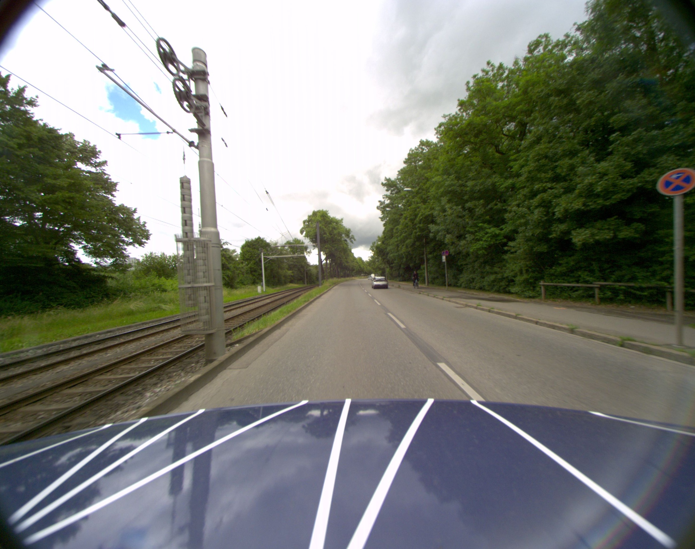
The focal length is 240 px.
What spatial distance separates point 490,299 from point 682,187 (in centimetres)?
1051

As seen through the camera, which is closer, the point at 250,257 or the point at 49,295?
the point at 49,295

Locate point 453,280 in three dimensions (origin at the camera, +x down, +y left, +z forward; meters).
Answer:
(0.26, -8.76, 20.45)

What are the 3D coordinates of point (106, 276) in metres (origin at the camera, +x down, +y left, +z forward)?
(-0.04, 17.99, 18.15)

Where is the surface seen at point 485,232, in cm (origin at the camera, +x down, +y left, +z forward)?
(-251, -761, 1362)

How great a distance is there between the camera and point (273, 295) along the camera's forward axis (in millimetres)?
35294

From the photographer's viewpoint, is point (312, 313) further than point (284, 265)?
No

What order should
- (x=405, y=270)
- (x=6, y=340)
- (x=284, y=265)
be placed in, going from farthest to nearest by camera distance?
(x=284, y=265) > (x=405, y=270) > (x=6, y=340)

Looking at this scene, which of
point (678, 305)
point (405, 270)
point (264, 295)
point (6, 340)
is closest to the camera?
point (678, 305)

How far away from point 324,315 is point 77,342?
9.77m

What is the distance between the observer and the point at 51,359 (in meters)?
7.84

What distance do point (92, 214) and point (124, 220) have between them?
2.97 meters

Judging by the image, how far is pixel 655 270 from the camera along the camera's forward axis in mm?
8485

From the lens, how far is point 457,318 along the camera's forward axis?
969 centimetres

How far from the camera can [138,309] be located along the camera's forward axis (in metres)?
15.7

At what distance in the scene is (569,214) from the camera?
28.6 feet

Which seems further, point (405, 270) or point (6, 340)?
point (405, 270)

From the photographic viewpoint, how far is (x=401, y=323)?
897 cm

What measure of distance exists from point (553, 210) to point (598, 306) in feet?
13.3

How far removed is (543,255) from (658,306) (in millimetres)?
3738

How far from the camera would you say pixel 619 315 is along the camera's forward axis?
8.60m

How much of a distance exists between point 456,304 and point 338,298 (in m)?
8.73

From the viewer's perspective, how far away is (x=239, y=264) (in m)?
49.2
